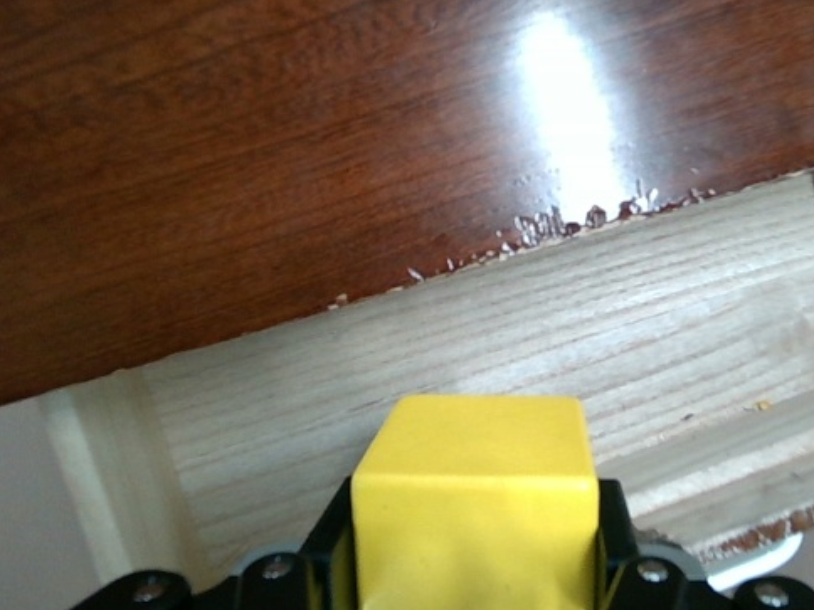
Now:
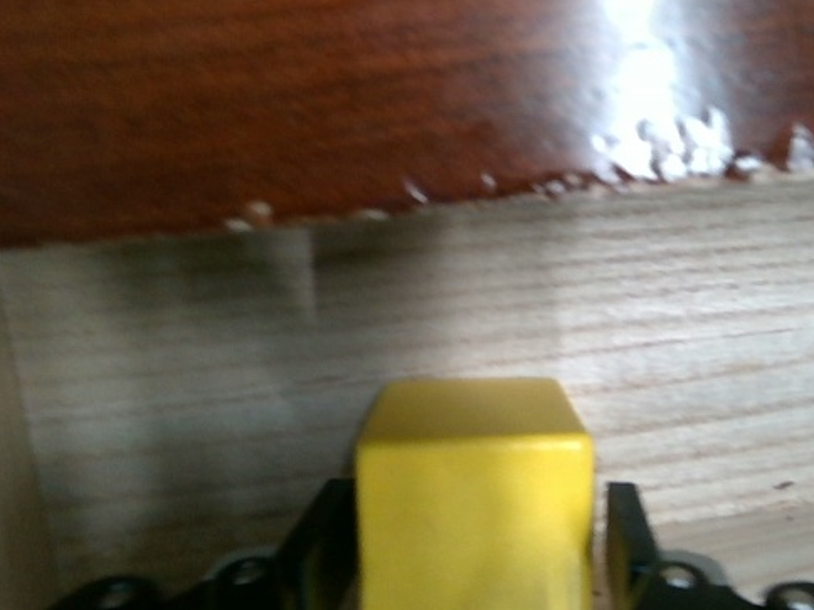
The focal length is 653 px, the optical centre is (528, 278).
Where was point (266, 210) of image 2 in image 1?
[345, 297]
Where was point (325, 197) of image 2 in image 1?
[372, 285]
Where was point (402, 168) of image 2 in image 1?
[407, 264]
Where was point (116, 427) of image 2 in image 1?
[235, 463]
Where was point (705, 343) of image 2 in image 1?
[612, 332]
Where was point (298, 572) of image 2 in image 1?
on the gripper
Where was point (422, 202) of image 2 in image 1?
[419, 279]
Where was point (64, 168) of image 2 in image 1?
[246, 296]
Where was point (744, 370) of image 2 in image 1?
[642, 344]
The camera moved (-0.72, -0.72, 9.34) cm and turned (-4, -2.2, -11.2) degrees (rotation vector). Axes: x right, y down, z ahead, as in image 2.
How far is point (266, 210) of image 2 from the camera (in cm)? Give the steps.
Same point in image 1: (345, 297)
Lens distortion: small
With the camera's turn undone = (345, 297) rotated by (4, 2.2, 11.2) degrees = (375, 218)
Shift in x = 375 − 266 = 109 px
Pixels from centre = 375 − 528 = -153 px
Depth = (focal length × move right − pixels from centre × move ahead) ÷ shift = (653 × (-0.72) − (-153) × 9.34) ÷ 109 = (-470.16 − (-1429.02)) ÷ 109 = 958.86 ÷ 109 = 8.8 cm
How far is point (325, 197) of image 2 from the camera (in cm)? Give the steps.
Same point in image 1: (372, 285)
Lens distortion: small
With the camera's turn undone = (372, 285) rotated by (4, 2.2, 11.2) degrees = (404, 212)
Shift in x = 404 − 325 = 79 px
Pixels from centre = 404 − 528 = -124 px
Depth = (focal length × move right − pixels from centre × move ahead) ÷ shift = (653 × (-0.72) − (-124) × 9.34) ÷ 79 = (-470.16 − (-1158.16)) ÷ 79 = 688 ÷ 79 = 8.7 cm
